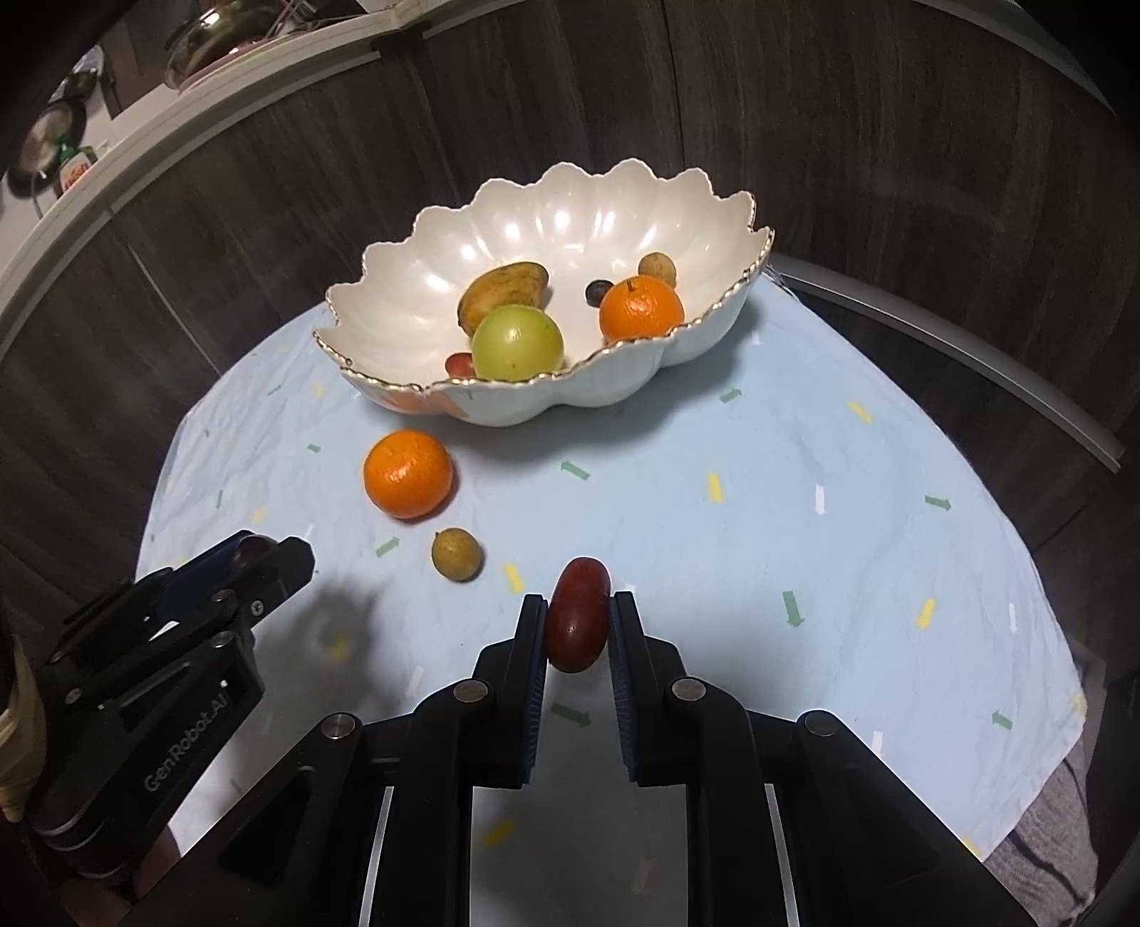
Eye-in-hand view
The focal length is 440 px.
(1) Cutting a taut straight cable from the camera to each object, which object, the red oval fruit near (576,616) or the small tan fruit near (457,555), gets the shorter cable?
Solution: the red oval fruit
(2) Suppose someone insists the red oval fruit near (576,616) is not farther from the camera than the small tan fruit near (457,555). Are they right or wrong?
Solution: right
